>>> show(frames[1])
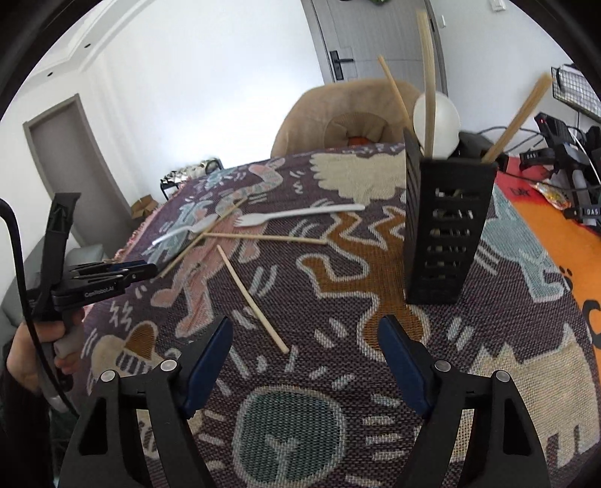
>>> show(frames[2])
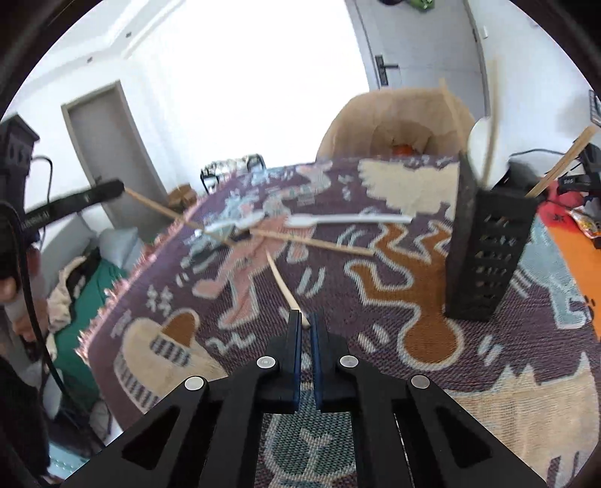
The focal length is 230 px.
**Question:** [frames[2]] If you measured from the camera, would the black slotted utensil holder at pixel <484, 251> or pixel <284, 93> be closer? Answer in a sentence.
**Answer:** Measured from the camera, the closer of the black slotted utensil holder at pixel <484, 251> and pixel <284, 93> is the black slotted utensil holder at pixel <484, 251>.

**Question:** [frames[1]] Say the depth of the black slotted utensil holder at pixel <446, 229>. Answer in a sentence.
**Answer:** The z-distance from the camera to the black slotted utensil holder at pixel <446, 229> is 0.119 m.

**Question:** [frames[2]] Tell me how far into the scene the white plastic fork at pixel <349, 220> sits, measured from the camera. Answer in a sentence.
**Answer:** The range from the camera to the white plastic fork at pixel <349, 220> is 0.313 m.

